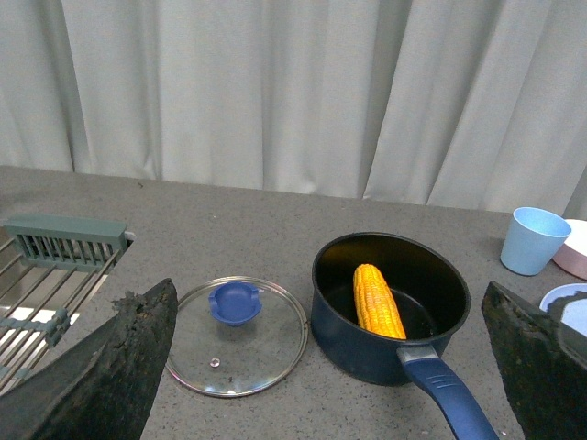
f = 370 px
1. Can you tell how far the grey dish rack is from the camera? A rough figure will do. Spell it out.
Six hundred twenty-two millimetres
